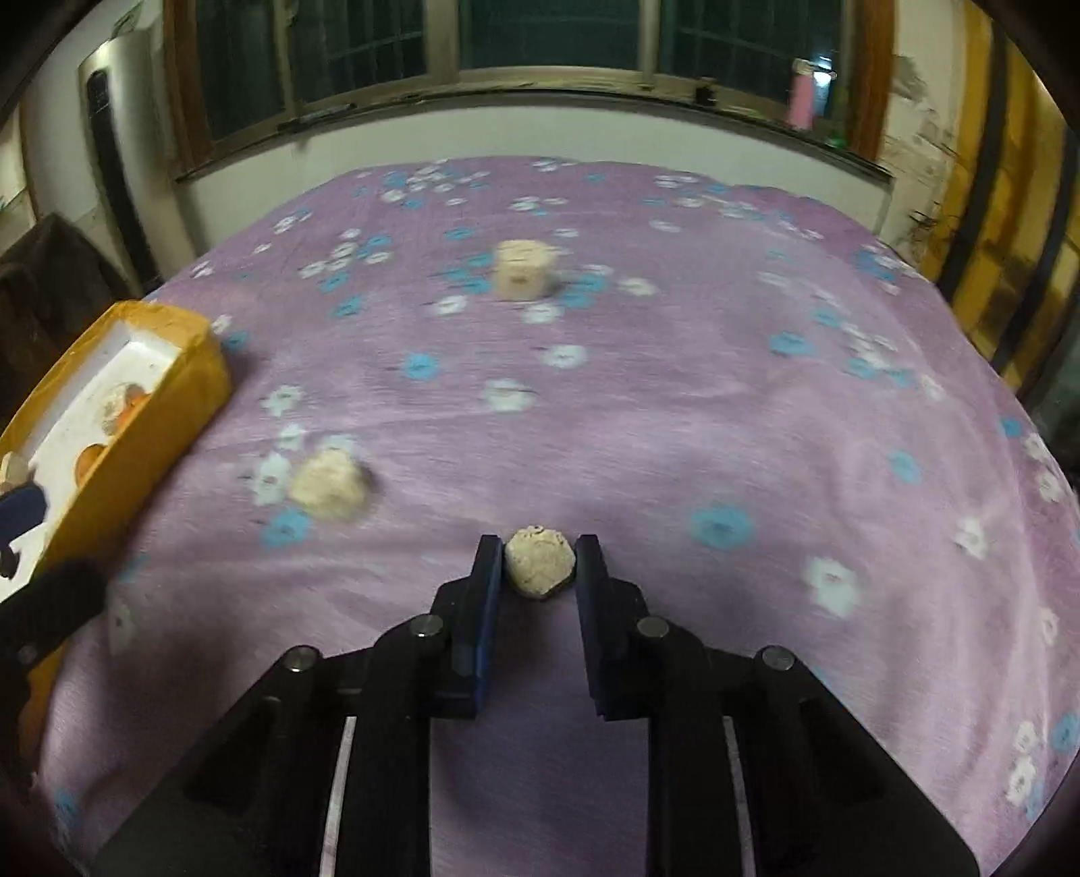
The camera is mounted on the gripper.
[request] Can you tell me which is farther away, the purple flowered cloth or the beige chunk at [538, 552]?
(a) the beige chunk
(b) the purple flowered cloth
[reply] (b) the purple flowered cloth
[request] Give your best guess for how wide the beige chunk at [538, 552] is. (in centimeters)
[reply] 2.0 centimeters
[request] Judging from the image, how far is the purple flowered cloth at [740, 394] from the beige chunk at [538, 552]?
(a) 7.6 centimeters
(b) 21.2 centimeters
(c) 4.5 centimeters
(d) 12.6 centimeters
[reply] (d) 12.6 centimeters
